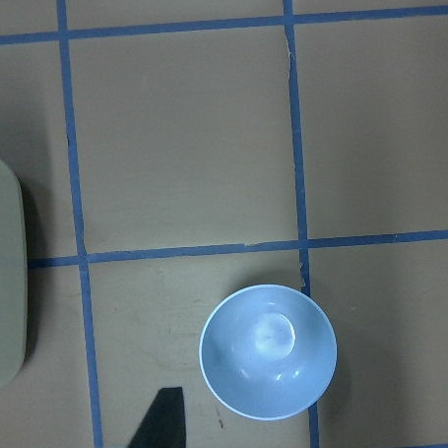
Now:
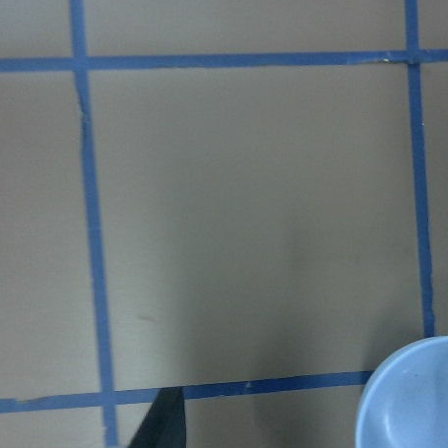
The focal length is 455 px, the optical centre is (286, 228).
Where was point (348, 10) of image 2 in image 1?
out of view
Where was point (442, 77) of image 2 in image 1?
out of view
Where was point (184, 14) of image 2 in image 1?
out of view
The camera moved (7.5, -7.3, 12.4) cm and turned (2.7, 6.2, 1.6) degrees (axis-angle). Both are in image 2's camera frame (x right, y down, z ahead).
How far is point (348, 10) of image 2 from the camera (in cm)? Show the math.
Match in image 1: out of view, so can't triangulate
Estimated depth ≈ 37.7 cm
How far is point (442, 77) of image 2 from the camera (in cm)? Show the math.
Match in image 1: out of view, so can't triangulate
Estimated depth ≈ 38.2 cm
